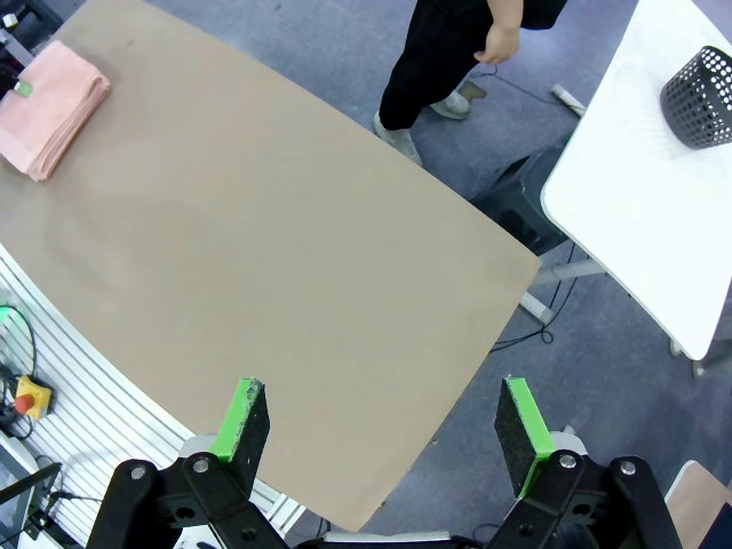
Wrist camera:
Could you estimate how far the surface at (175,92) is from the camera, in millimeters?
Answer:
Its depth is about 672 mm.
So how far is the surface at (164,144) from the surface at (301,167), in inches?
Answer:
Roughly 10.4 in in a straight line.
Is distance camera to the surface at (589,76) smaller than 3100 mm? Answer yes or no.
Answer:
yes
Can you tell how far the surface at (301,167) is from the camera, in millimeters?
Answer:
685 mm from the camera.
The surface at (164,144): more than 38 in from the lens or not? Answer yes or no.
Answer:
no
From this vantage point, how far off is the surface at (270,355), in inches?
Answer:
25.8 in from the camera.
